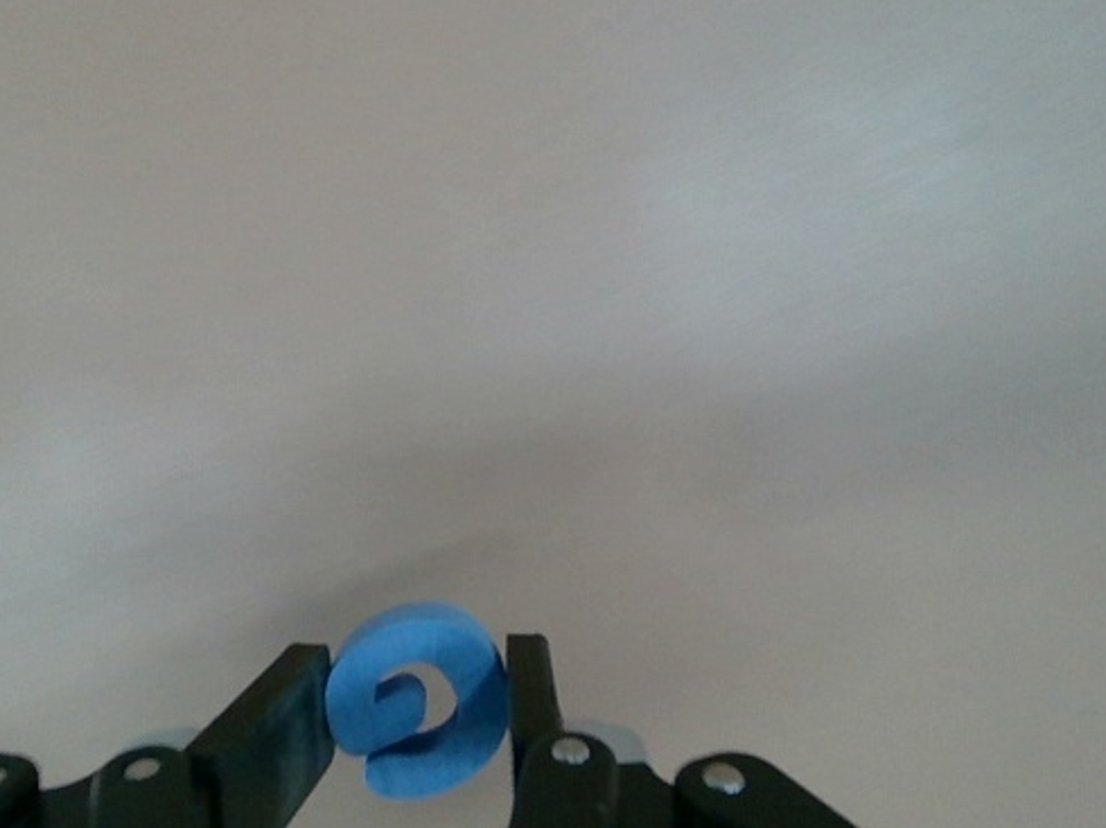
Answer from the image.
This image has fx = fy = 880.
**would the blue letter at (411, 696) be more than 0.8 inches across
A) No B) Yes**
B)

**The blue letter at (411, 696) is how far from the camera?
A) 1.4 inches B) 2.9 inches C) 6.1 inches D) 0.6 inches**
C)

